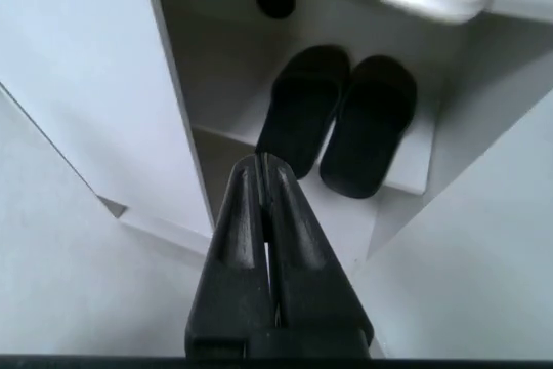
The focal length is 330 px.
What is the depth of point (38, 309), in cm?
72.6
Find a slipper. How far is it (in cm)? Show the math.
Pixel: (378, 106)
Endpoints: (337, 116), (401, 138)
Span in the image = sqrt((401 - 337)**2 + (138 - 116)**2) = 68 px
Real span ~ 7.9 cm
Depth = focal length * real span / span in the image = 330 * 7.9 / 68 = 38.3 cm
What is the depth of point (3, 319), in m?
0.73
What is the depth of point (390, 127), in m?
0.39
